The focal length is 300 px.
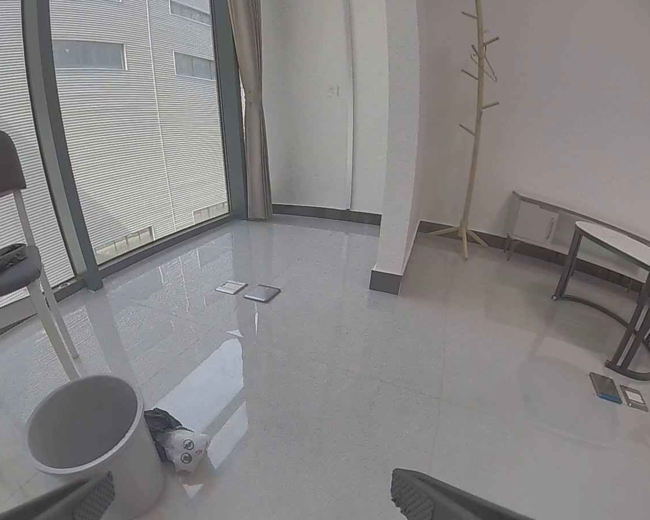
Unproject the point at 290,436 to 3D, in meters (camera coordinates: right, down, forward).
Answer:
(-0.067, 0.410, 0.613)

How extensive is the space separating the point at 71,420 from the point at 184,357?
458mm

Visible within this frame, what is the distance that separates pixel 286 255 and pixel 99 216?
1.113 meters

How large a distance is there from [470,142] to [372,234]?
0.987 m

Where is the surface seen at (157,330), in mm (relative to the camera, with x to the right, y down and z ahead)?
(-619, 246, 960)

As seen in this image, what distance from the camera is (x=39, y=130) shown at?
96.5 cm

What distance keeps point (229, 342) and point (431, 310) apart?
2.766ft

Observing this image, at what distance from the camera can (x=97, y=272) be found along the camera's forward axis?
1234mm

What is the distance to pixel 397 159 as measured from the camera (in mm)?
1198

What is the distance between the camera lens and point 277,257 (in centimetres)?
172.0

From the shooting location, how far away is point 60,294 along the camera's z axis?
1098 millimetres

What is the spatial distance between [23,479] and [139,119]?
1.932 meters

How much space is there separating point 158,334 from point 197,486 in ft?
2.075

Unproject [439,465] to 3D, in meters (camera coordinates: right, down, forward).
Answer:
(0.289, 0.445, 0.573)

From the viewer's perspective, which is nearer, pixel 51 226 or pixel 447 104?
pixel 51 226

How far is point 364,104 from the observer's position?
227.3 centimetres

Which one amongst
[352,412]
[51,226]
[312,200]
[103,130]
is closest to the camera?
[352,412]

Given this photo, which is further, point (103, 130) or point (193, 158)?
point (193, 158)

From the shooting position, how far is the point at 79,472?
24.2cm

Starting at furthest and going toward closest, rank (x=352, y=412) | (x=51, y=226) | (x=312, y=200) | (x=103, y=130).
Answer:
1. (x=312, y=200)
2. (x=103, y=130)
3. (x=51, y=226)
4. (x=352, y=412)

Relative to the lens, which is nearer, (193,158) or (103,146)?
(103,146)

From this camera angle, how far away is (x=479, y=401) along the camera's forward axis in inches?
30.49

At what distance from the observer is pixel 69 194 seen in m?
1.061
